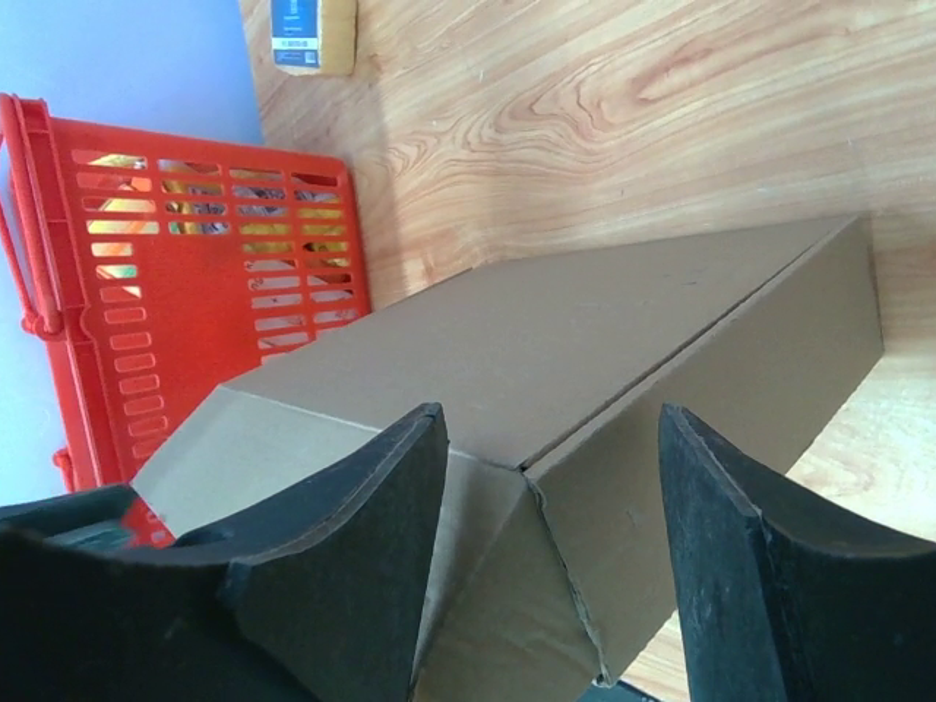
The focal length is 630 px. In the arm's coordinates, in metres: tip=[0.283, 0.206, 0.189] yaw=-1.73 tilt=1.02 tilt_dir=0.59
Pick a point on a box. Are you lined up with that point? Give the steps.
Box: at (723, 322)
Spot straight below the gripper: (525, 423)
Error right in the image ≈ 0.009 m
Error up in the image ≈ 0.017 m
Image right, in the arm's axes = (cos(yaw), sin(yaw)) = (cos(-1.73), sin(-1.73)) = (-0.159, -0.987)
Image up, in the arm's axes = (-sin(yaw), cos(yaw)) = (0.987, -0.159)
Move = error right × image right + error up × image up = 0.009 × (-0.159, -0.987) + 0.017 × (0.987, -0.159) = (0.015, -0.012) m
New position = tip + move = (0.283, 0.206) + (0.015, -0.012) = (0.298, 0.194) m
Length of the move = √(0.015² + (-0.012)²) = 0.019 m
Lined up (within 0.02 m)? 0.019 < 0.02, so yes
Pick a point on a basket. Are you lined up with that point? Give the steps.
Basket: at (185, 259)
Spot straight below the gripper: (525, 423)
Error right in the image ≈ -0.422 m
Error up in the image ≈ 0.020 m
Image right, in the arm's axes = (cos(yaw), sin(yaw)) = (cos(-1.73), sin(-1.73)) = (-0.159, -0.987)
Image up, in the arm's axes = (-sin(yaw), cos(yaw)) = (0.987, -0.159)
Move = error right × image right + error up × image up = -0.422 × (-0.159, -0.987) + 0.020 × (0.987, -0.159) = (0.087, 0.413) m
New position = tip + move = (0.283, 0.206) + (0.087, 0.413) = (0.370, 0.619) m
Length of the move = √(0.087² + 0.413²) = 0.422 m
Lined up (within 0.02 m)? 0.422 ≥ 0.02, so no
